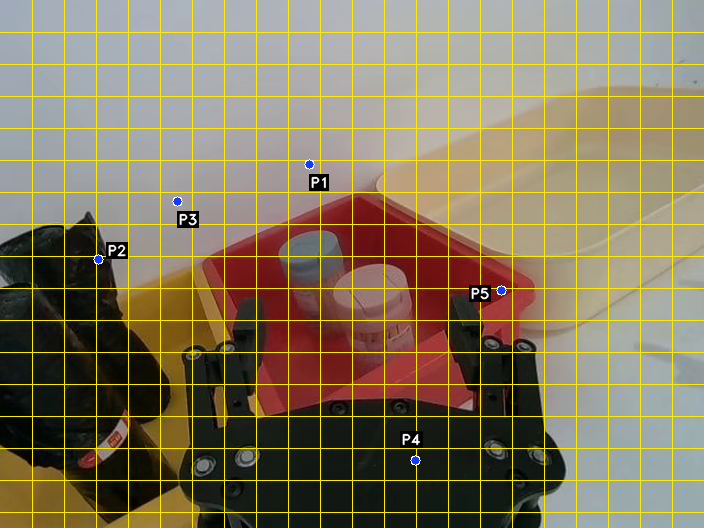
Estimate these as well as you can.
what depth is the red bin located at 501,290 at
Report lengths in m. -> 0.268
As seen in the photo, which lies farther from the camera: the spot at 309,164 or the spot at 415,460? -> spot at 309,164
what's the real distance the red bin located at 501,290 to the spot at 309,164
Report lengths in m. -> 0.245
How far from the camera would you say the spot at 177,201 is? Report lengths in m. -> 0.397
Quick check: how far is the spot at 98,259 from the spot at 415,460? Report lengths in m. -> 0.259
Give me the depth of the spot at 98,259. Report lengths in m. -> 0.281
